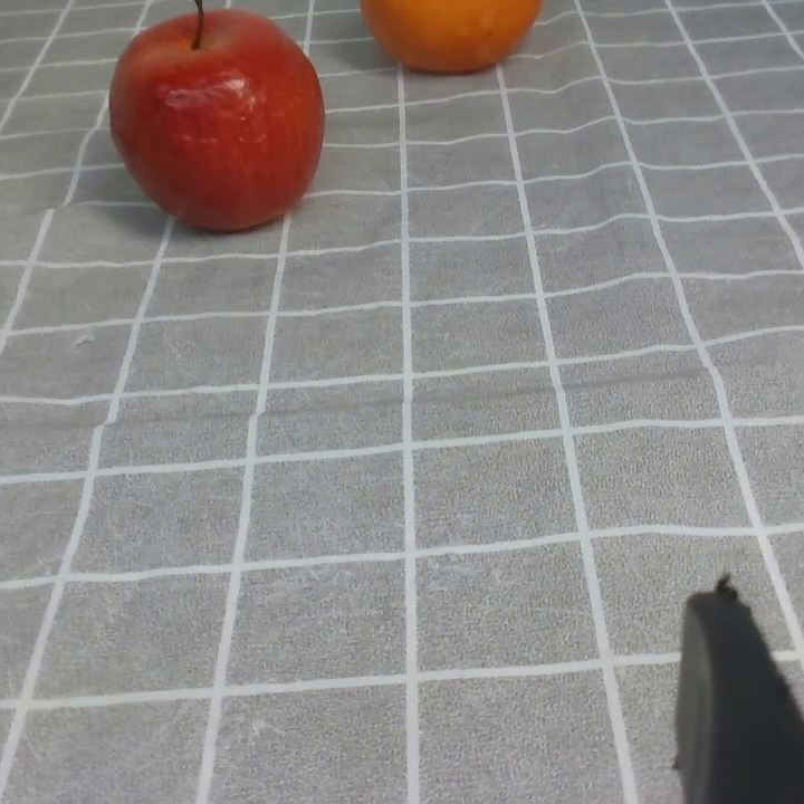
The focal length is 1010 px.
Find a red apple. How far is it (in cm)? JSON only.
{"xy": [213, 98], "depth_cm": 36.6}
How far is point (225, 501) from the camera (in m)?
0.301
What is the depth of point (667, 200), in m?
0.402
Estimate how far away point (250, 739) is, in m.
0.243
